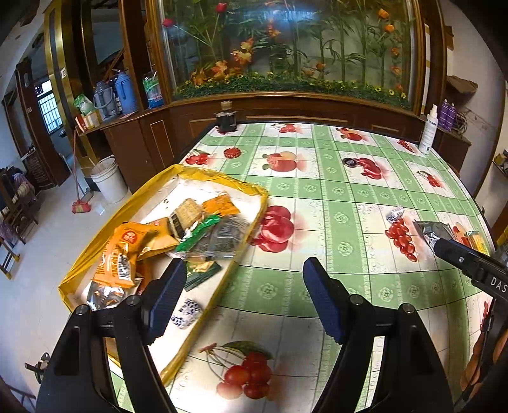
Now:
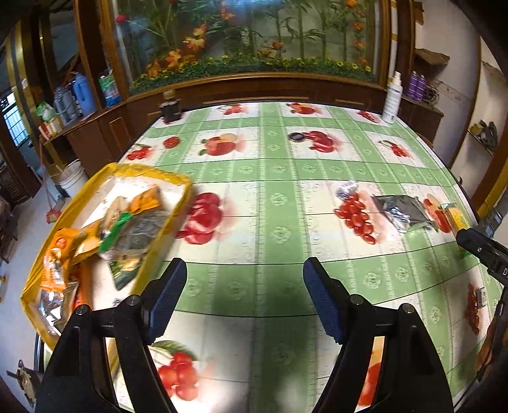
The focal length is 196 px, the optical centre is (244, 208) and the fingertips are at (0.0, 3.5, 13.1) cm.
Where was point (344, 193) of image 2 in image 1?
[393, 217]
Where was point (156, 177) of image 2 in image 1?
[228, 185]
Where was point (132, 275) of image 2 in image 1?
[205, 277]
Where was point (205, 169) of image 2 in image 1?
[272, 183]
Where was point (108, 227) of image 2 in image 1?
[189, 227]
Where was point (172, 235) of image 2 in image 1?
[248, 242]
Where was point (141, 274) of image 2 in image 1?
[223, 276]
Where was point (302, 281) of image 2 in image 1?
[362, 289]
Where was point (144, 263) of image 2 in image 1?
[226, 266]
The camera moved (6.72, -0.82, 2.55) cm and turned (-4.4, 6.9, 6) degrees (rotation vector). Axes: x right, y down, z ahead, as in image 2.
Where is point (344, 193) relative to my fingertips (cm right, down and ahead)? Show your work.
Same point in image 1: (393, 217)
Lens distortion: too large to triangulate
Estimated depth ~ 26.2 cm
Right of the camera ~ 14.7 cm
Down from the camera ~ -2.2 cm
Offset = (right, down, depth) - fingertips = (14.7, -2.2, 26.2) - (0.0, 3.5, 13.1) = (14.7, -5.7, 13.1) cm
Would closing now pinch that exact spot? no
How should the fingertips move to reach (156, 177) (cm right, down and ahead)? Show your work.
Same point in image 1: (228, 185)
Lens distortion: too large to triangulate
Estimated depth ~ 28.0 cm
Right of the camera ~ -13.6 cm
Down from the camera ~ -4.8 cm
Offset = (right, down, depth) - fingertips = (-13.6, -4.8, 28.0) - (0.0, 3.5, 13.1) = (-13.6, -8.3, 14.9) cm
Would closing now pinch that exact spot? no
